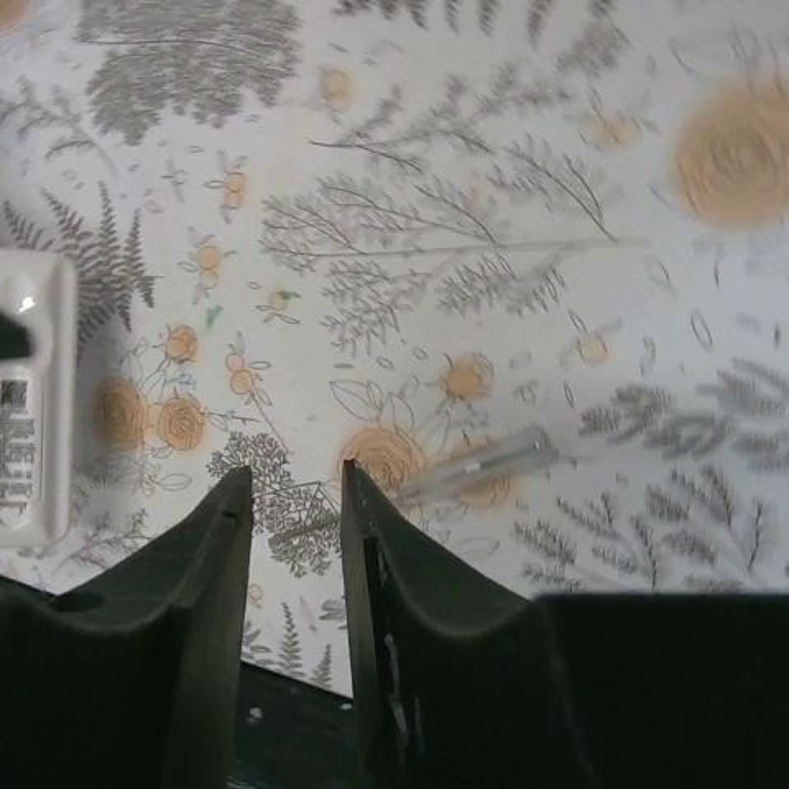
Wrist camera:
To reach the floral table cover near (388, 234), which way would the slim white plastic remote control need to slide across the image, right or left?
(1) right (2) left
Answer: 1
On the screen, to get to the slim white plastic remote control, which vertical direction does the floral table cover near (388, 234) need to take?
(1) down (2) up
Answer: 1
